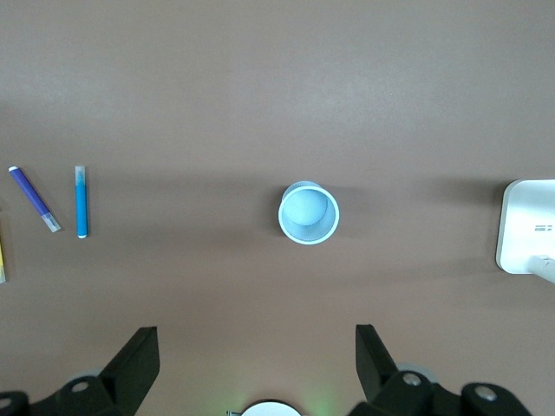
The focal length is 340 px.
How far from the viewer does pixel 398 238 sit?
601 mm

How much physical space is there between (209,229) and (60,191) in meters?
0.278

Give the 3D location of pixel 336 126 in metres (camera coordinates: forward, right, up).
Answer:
(0.562, 0.095, 0.138)

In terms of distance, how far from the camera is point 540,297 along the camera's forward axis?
61.7 cm

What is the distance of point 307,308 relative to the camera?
63.7 cm

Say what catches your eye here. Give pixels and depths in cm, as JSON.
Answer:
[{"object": "blue marker", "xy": [81, 201], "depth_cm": 59.4}, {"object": "pale blue cup", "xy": [307, 213], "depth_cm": 58.9}]

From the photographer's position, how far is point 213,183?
1.934ft

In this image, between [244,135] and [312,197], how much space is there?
0.157m

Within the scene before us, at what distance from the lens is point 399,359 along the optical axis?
65.5 centimetres

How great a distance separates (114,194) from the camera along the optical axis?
23.61 inches

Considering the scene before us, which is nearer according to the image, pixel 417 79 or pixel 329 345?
pixel 417 79

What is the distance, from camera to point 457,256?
60.5 cm

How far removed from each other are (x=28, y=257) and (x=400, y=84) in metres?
0.742

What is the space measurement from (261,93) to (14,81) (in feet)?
1.371

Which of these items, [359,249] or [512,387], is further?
[512,387]

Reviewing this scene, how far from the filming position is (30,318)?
0.662 meters

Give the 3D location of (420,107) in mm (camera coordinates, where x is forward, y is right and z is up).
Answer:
(550, 232, 168)
